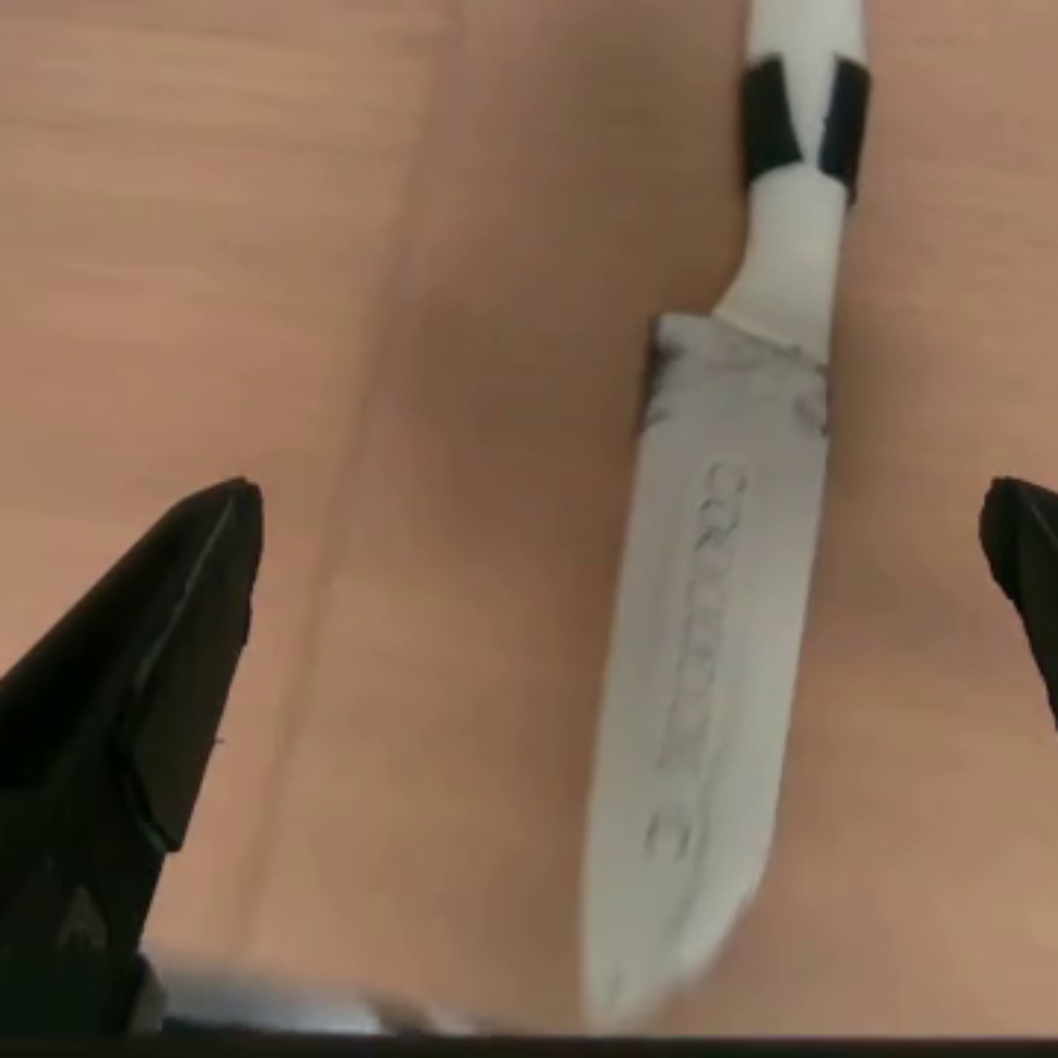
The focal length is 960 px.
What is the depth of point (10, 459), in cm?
24.9
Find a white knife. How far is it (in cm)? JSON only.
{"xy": [733, 427], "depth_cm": 22.3}
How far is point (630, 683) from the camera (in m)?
0.212
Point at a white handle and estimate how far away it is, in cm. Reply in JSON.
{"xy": [806, 77], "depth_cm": 23.8}
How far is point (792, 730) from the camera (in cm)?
21.8
